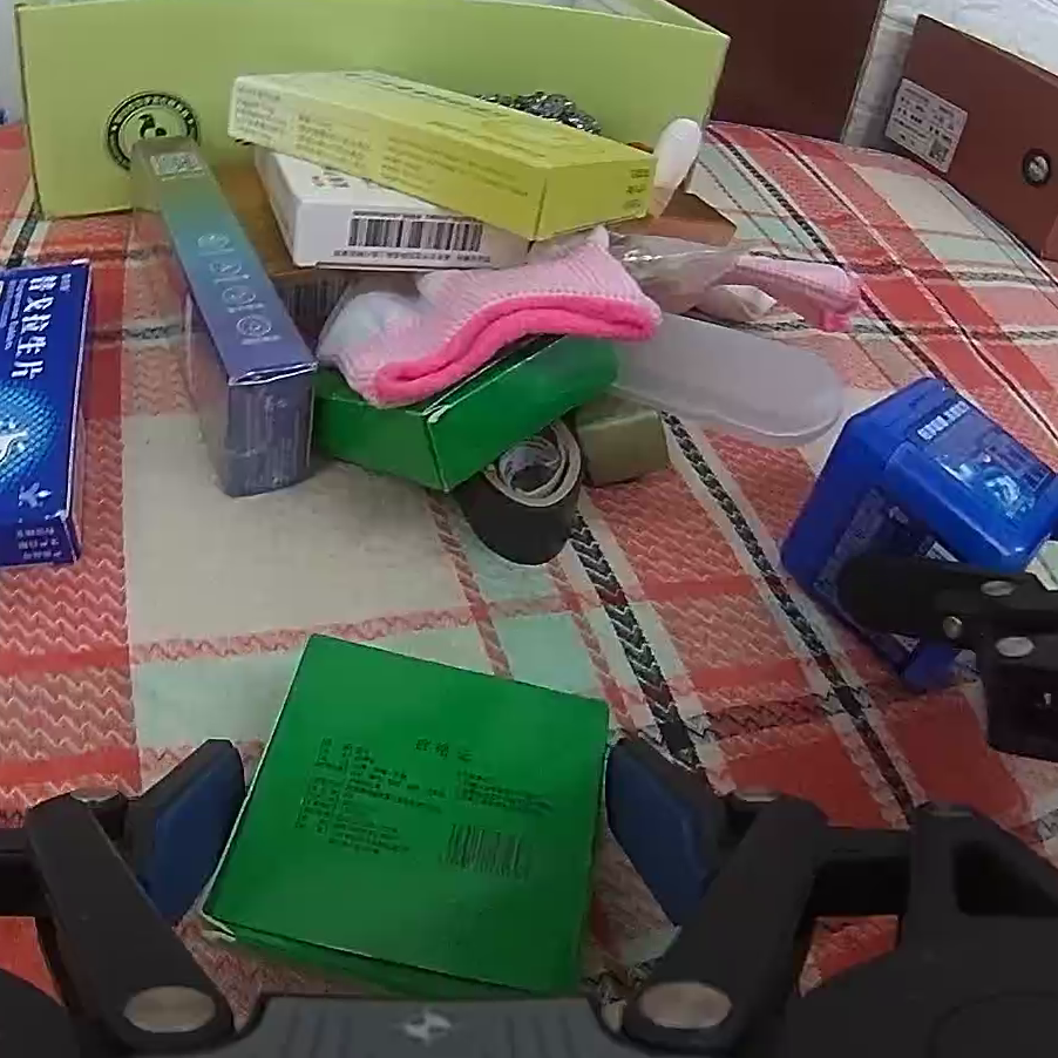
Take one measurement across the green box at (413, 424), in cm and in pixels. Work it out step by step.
Actual size ~ 6.6 cm
Opposite edges: (313, 438), (583, 403)
Apparent size = sqrt((583 - 313)**2 + (438 - 403)**2) = 272 px
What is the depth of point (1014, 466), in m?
0.182
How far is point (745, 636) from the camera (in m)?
0.203
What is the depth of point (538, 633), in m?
0.196
